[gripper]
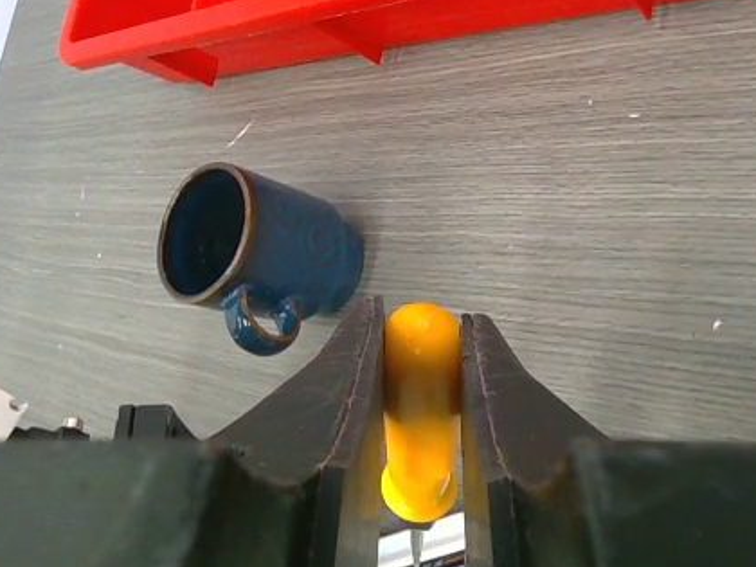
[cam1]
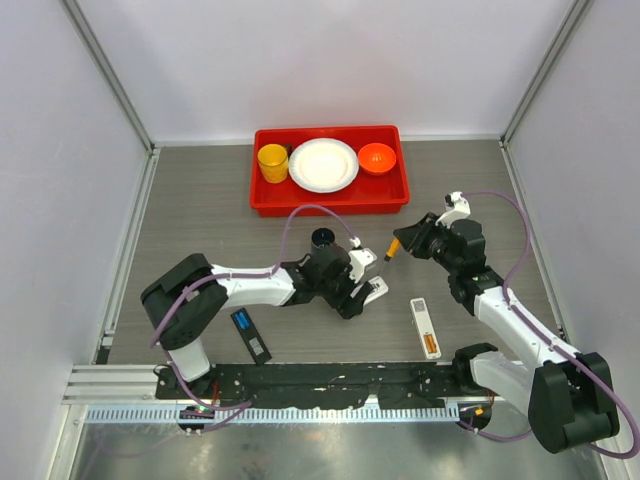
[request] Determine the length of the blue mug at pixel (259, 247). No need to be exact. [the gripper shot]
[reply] ~9 centimeters
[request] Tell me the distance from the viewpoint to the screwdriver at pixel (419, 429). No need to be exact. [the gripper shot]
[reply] ~13 centimeters
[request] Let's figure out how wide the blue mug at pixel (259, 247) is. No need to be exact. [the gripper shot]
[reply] ~7 centimeters
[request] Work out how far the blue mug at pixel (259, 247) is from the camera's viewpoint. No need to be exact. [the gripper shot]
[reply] ~29 centimeters
